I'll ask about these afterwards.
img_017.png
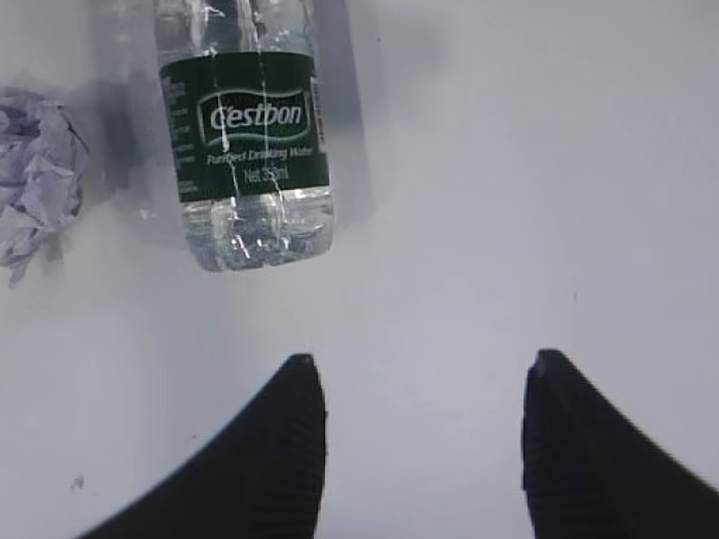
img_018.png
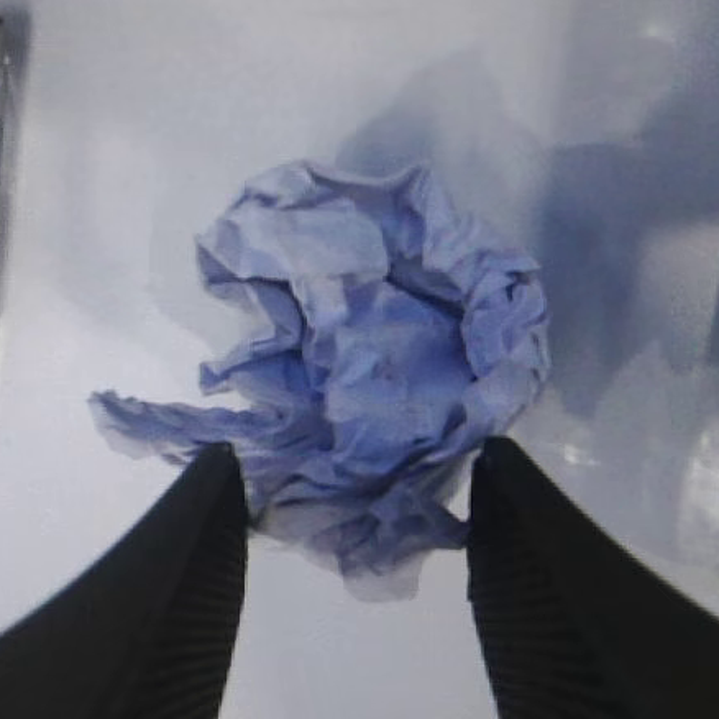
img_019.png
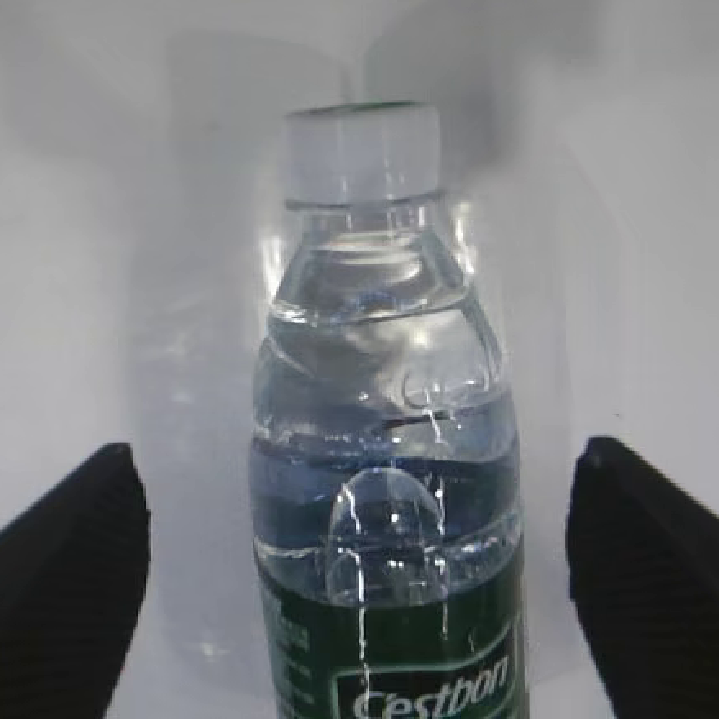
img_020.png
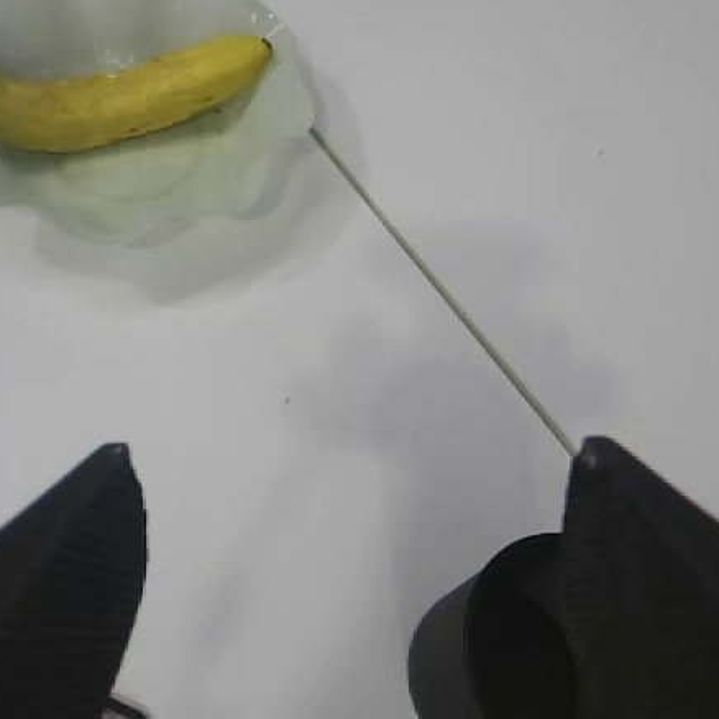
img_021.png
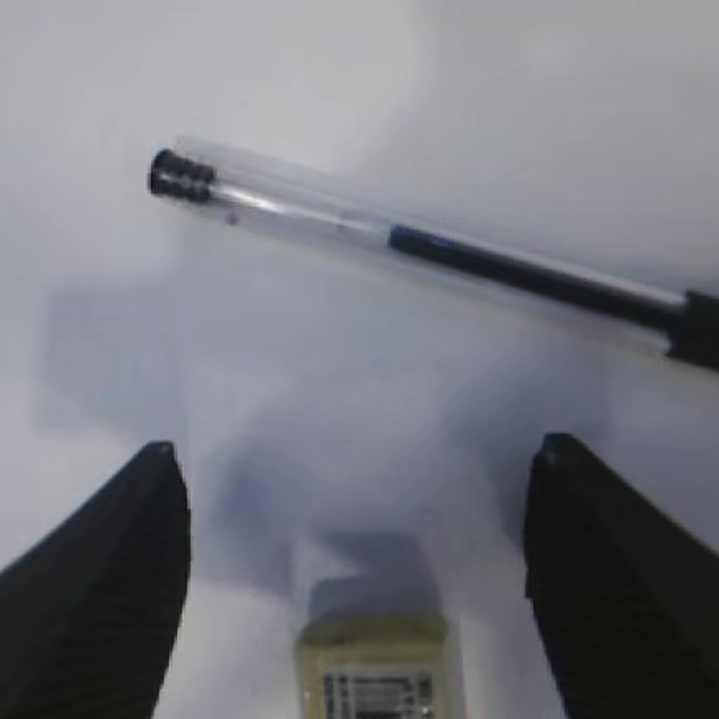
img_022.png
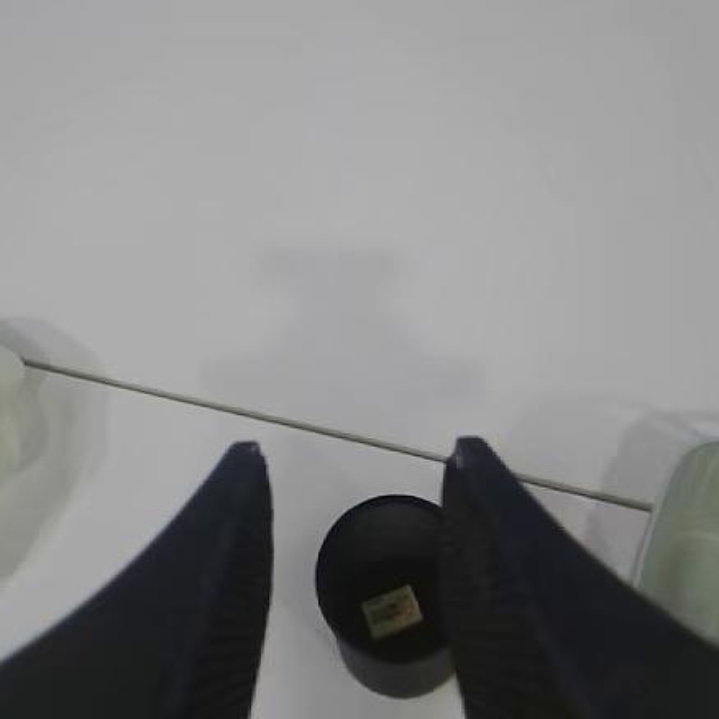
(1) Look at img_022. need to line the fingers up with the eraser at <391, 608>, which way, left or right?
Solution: Right.
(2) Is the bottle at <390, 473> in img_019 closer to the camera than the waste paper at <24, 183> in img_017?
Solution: Yes.
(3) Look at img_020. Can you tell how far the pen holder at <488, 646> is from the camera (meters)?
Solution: 0.376 metres.
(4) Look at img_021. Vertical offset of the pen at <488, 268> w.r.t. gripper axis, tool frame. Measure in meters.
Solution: 0.025 metres up.
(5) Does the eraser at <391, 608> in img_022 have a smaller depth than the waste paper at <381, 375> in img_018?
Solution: No.
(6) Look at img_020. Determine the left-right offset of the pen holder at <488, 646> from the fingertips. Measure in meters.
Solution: 0.066 metres right.
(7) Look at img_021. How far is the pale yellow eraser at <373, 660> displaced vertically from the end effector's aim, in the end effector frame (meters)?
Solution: 0.022 metres down.
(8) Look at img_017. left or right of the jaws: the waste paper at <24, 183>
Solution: Left.
